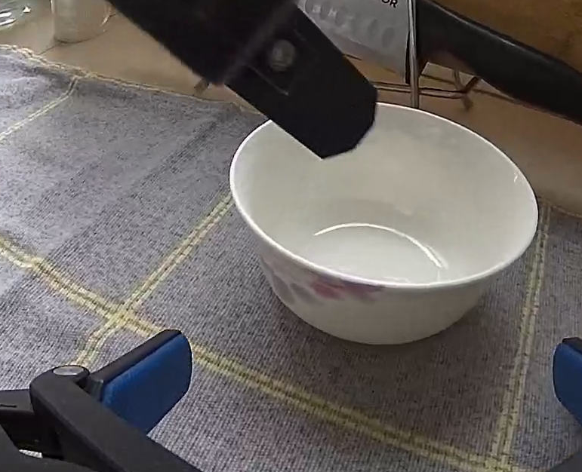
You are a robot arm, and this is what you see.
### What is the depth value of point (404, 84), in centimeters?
Roughly 29.1 centimeters.

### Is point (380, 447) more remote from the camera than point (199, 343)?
No.

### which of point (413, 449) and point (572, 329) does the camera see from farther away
Point (572, 329).

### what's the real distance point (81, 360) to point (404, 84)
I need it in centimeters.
Roughly 21.1 centimeters.

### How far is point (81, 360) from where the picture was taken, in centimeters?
Roughly 19.5 centimeters.

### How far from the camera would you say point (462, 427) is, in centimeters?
Roughly 18.1 centimeters.

